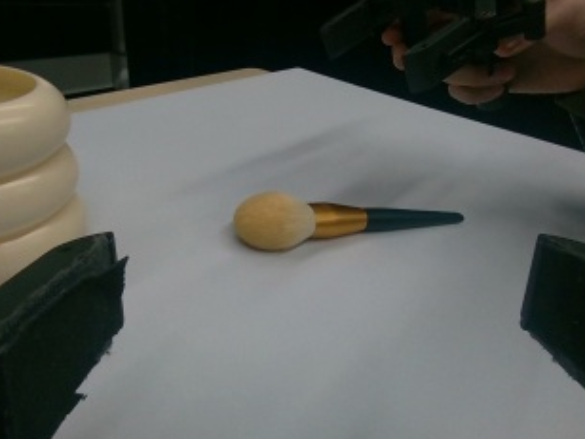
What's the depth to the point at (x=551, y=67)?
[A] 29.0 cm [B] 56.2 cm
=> A
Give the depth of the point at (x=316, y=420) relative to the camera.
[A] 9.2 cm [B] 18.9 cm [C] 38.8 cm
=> B
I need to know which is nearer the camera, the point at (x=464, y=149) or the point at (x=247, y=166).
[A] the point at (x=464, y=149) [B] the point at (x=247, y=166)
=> B
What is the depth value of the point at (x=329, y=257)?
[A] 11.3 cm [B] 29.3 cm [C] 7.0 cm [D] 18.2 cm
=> B
